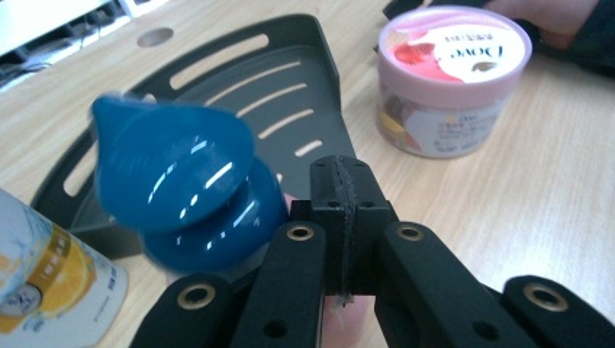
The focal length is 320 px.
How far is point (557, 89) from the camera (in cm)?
27.3
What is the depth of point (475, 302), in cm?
5.3
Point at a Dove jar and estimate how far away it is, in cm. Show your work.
Location: (456, 50)
Edge pixels: (381, 80), (517, 83)
Apparent size = sqrt((517 - 381)**2 + (83 - 80)**2) = 136 px
Actual size ~ 8.5 cm
Distance = focal length * actual size / apparent size = 320 * 8.5 / 136 = 20.0 cm
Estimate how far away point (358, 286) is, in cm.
8.6
